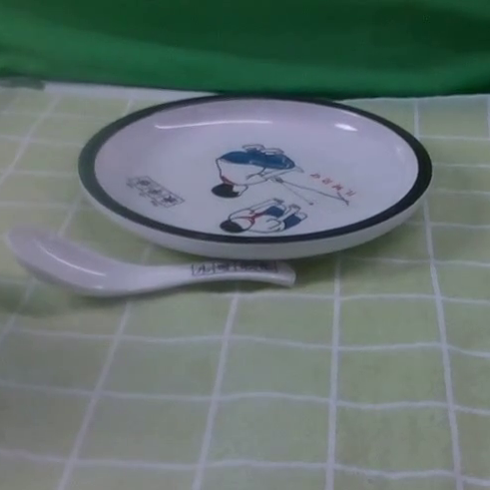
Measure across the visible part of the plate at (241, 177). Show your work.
Physical span: about 19.0 cm
Opposite edges: (80, 177), (431, 177)
Span in pixels = 431 - 80 = 351 px
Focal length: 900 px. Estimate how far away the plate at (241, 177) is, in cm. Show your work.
Distance from the camera = focal length * physical span / span in pixels = 900 * 19.0 / 351 = 48.7 cm
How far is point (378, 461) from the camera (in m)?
0.34
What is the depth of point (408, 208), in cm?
46.1
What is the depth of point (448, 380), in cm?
38.0
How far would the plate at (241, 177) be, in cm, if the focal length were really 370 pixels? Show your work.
Distance from the camera = focal length * physical span / span in pixels = 370 * 19.0 / 351 = 20.0 cm
